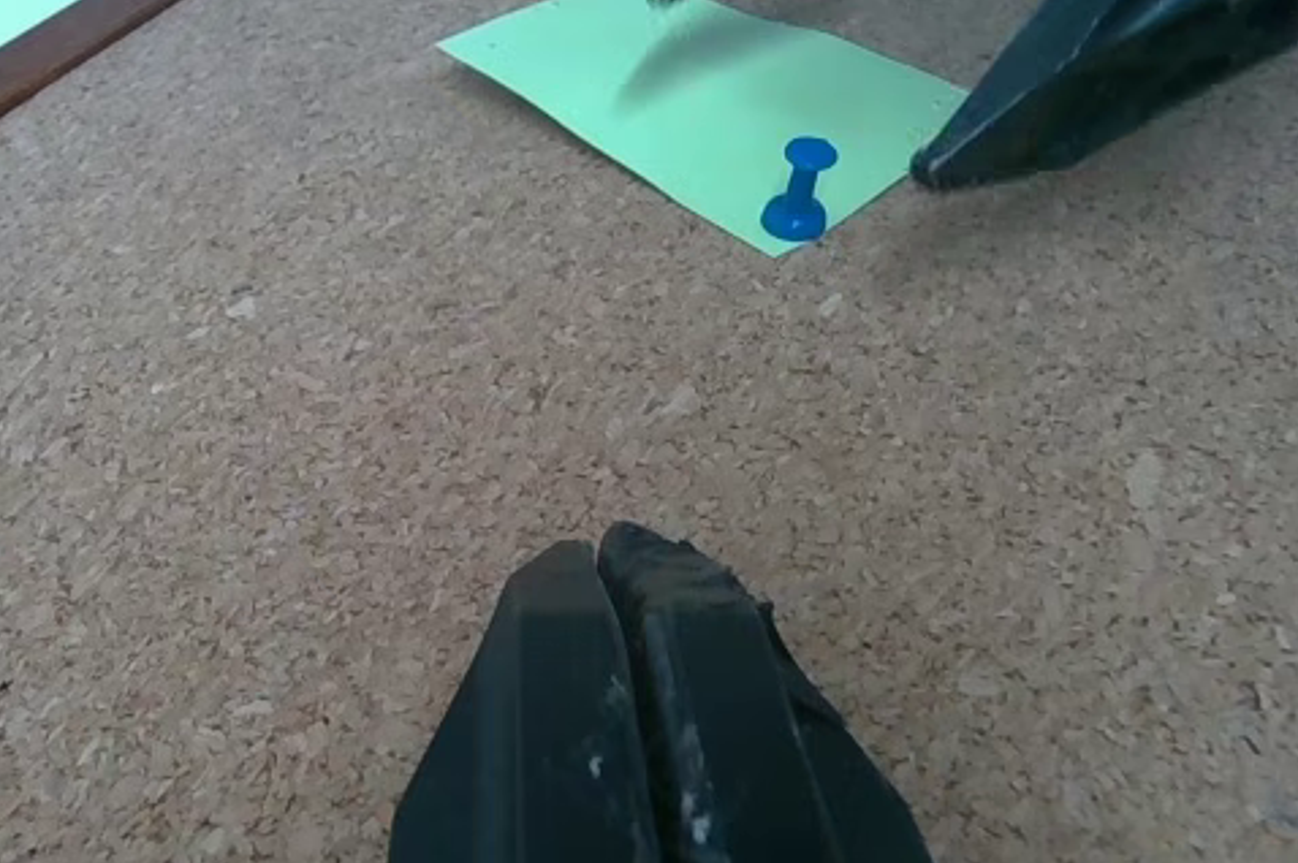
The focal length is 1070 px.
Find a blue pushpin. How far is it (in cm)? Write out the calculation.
Location: (796, 218)
Edge pixels: (791, 240), (807, 136)
Size in the image = √((807 − 791)² + (240 − 136)²) = 105 px
True size ≈ 1.4 cm
Depth = focal length × true size ÷ size in the image = 1070 × 1.4 ÷ 105 = 14.3 cm
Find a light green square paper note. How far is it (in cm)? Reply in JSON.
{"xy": [693, 93], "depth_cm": 17.0}
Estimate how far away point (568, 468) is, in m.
0.12
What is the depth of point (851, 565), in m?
0.11
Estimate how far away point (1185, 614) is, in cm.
10.0
